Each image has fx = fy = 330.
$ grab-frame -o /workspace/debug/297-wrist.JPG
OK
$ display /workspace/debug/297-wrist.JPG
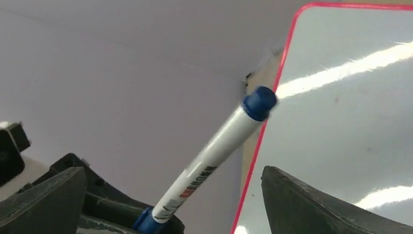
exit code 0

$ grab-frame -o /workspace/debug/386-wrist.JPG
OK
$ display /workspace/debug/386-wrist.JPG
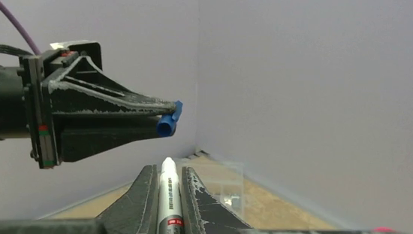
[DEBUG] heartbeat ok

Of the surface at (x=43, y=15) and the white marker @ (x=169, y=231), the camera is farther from the surface at (x=43, y=15).
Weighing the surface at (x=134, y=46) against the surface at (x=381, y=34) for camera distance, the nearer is the surface at (x=381, y=34).
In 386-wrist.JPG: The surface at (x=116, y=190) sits 81.1 cm from the camera.
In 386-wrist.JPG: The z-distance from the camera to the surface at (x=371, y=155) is 64.7 cm.
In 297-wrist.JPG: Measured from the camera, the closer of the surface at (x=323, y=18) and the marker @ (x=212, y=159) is the marker @ (x=212, y=159).
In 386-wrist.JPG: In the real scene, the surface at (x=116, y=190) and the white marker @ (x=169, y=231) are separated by 75.9 cm, point to point.
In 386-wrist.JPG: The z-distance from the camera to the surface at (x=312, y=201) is 76.6 cm.
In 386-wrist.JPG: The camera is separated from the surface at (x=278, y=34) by 73.6 cm.
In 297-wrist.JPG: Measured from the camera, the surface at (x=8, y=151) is 24.0 cm away.
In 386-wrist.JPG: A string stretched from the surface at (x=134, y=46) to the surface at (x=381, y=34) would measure 51.9 cm.
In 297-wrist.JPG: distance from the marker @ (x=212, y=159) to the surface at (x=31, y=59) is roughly 88.0 cm
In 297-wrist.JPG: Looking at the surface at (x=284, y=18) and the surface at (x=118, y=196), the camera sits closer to the surface at (x=118, y=196).
